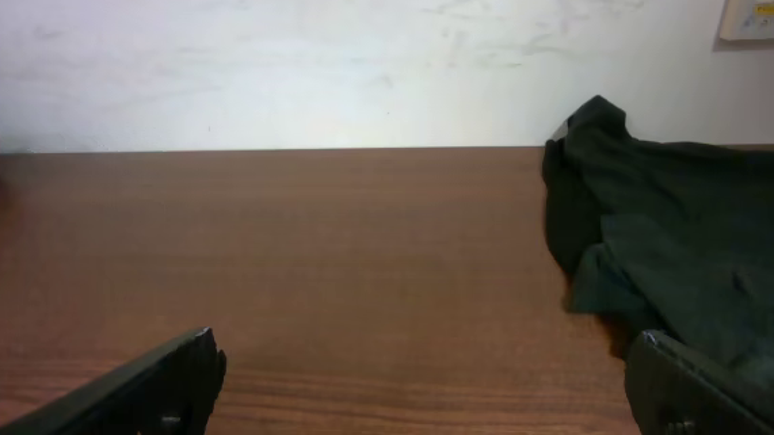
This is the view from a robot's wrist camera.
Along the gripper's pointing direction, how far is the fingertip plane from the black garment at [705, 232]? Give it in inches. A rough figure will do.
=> 10
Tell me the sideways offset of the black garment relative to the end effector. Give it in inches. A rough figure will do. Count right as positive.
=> 10
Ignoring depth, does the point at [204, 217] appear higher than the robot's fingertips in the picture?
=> yes
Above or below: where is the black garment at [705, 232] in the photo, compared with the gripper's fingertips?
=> above
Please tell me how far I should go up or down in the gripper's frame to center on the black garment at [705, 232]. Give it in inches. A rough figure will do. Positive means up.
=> -5
